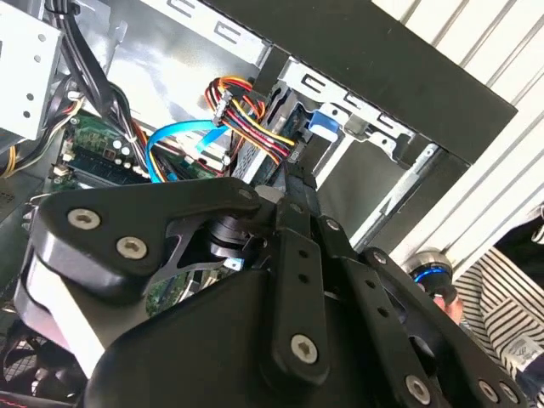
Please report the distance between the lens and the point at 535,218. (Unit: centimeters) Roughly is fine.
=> 68 centimeters
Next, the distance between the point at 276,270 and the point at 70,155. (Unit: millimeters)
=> 307 millimeters
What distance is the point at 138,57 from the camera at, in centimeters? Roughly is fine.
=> 31 centimeters
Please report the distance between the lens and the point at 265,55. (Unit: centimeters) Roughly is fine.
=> 16 centimeters
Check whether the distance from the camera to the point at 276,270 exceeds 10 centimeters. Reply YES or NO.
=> NO
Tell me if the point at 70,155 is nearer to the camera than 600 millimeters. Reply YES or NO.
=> YES
